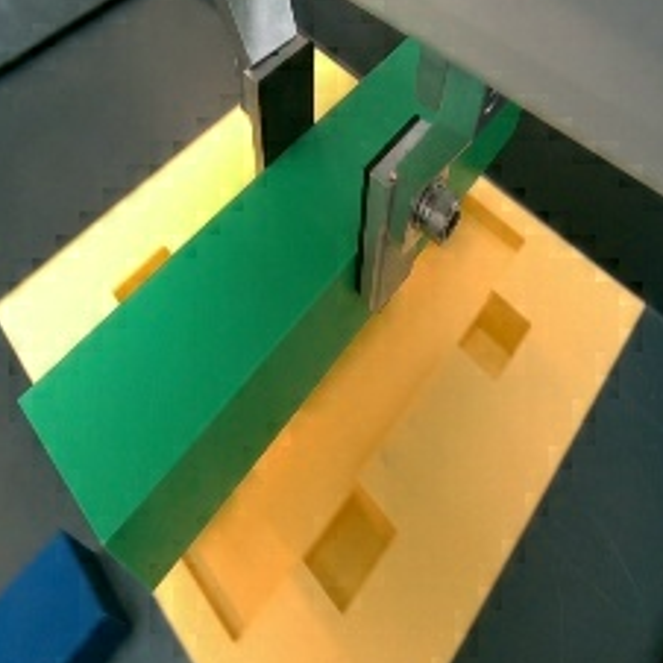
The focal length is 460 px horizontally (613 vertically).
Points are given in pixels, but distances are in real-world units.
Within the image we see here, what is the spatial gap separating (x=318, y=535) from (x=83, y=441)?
0.375 feet

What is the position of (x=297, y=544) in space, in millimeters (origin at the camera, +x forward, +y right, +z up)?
(189, -14, -66)

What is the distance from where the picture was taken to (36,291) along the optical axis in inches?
8.72

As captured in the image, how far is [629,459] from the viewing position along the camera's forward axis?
0.257m

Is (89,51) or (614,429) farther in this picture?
(89,51)

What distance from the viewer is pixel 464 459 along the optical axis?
196 millimetres

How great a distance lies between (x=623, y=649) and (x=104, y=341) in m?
0.246

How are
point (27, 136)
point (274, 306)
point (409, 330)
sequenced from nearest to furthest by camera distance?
point (274, 306) < point (409, 330) < point (27, 136)

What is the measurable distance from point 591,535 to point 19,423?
1.028ft

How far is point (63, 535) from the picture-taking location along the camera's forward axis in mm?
192

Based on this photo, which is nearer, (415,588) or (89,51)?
(415,588)

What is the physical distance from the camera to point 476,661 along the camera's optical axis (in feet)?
0.703

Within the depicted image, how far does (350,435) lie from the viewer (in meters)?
0.209

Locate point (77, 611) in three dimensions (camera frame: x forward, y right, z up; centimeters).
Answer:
(18.1, -10.4, -8.6)

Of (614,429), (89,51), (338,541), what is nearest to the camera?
(338,541)

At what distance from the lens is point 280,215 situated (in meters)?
0.132

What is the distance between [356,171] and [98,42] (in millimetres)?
368

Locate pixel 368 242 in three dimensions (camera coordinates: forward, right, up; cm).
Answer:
(11.9, 0.9, 1.7)

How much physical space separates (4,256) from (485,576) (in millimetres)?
325

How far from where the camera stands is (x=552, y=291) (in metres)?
0.232

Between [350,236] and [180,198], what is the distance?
0.155 m

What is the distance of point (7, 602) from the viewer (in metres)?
0.180

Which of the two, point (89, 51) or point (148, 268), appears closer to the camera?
point (148, 268)
